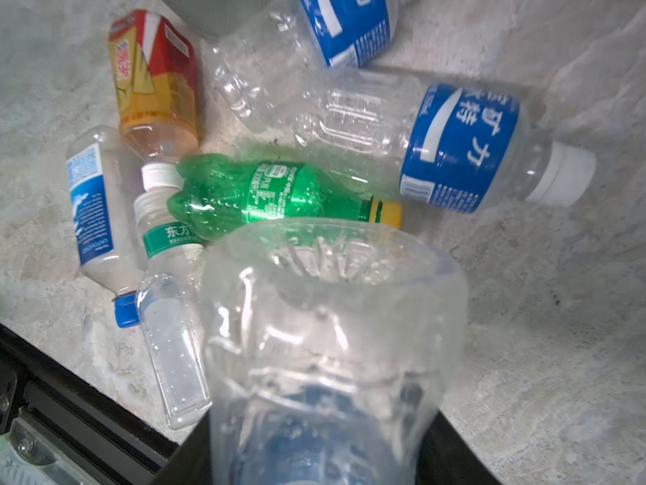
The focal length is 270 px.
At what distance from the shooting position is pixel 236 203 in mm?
174

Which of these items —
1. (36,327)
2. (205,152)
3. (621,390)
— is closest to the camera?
(621,390)

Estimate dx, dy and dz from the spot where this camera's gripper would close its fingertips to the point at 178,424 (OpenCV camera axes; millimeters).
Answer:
(-94, 63, 86)

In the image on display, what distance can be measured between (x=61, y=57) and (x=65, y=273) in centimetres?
24.2

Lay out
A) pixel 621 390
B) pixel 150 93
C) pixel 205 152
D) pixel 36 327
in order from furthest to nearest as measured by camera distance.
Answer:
pixel 36 327, pixel 205 152, pixel 150 93, pixel 621 390

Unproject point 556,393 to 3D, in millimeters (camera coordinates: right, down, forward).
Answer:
(146, 88, 173)

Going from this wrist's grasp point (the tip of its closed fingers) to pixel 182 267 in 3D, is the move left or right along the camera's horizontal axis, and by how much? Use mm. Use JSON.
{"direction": "left", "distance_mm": 100}

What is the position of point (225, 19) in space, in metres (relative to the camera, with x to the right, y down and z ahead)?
(-0.075, -0.162, 0.208)

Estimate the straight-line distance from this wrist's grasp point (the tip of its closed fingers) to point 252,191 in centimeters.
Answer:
11.7

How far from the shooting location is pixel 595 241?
171 mm

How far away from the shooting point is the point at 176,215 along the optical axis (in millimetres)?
191

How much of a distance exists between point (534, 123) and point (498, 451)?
20.4 centimetres

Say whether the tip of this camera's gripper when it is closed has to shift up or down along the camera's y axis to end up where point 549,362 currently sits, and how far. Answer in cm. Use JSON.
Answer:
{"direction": "down", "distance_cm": 2.2}

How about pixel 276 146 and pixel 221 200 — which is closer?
pixel 221 200

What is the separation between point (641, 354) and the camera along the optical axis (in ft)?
0.53

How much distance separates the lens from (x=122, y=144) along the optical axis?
0.23 m

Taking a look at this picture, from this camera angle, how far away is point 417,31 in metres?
0.21

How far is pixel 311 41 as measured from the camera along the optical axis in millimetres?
171

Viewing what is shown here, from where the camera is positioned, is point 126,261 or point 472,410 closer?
point 472,410

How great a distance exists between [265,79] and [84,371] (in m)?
0.33

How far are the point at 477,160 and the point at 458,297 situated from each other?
0.09 metres

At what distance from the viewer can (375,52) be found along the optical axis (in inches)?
7.44

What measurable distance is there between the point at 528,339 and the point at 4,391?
0.51 m

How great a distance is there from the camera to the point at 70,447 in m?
0.28

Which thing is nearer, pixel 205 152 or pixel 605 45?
pixel 605 45

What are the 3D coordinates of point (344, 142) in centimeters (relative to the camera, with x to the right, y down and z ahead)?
(1.3, -5.6, 16.4)

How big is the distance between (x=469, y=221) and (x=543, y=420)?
12.5 cm
